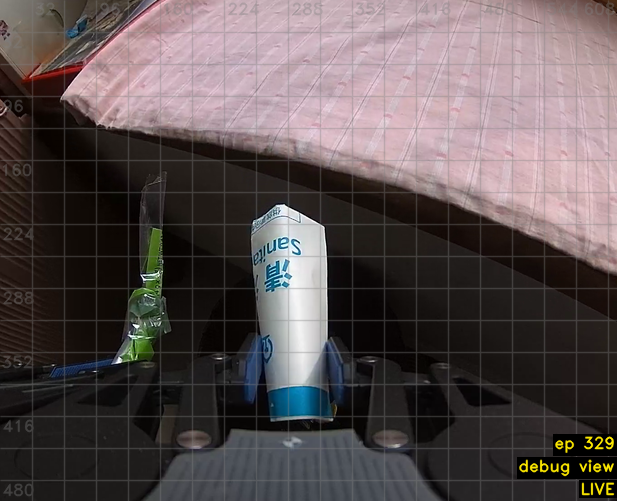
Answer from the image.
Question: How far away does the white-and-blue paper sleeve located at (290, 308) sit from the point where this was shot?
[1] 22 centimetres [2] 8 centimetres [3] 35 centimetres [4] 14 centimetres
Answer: [4]

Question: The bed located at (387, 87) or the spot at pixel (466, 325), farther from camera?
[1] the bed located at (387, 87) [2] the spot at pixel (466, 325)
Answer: [2]

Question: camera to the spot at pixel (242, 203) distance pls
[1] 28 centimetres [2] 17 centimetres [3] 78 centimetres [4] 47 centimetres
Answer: [4]

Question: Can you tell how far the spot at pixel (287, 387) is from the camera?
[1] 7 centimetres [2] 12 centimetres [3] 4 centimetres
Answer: [2]

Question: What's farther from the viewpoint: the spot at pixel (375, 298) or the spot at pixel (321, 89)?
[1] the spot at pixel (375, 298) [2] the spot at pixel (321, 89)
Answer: [1]

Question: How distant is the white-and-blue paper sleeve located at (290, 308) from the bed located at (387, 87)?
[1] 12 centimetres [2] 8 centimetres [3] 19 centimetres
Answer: [3]

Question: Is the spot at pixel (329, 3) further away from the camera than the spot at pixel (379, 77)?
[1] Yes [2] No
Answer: [1]

